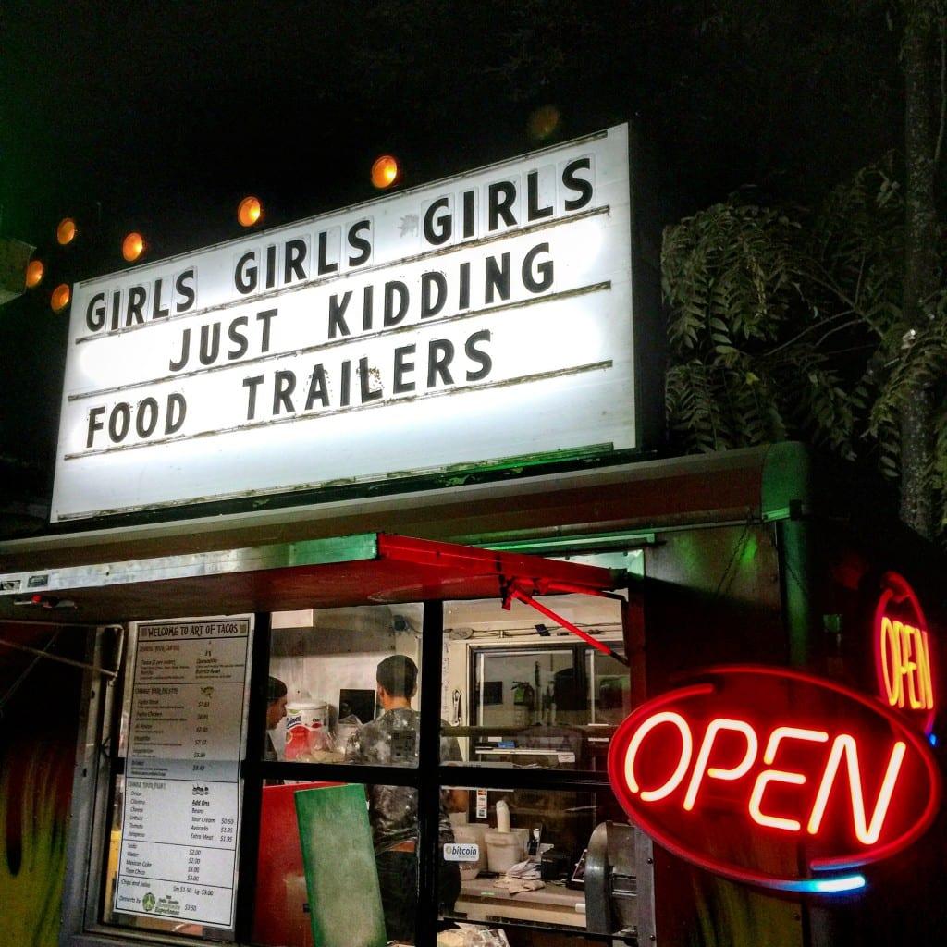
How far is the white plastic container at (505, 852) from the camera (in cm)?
512.9
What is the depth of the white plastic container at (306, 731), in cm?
584.8
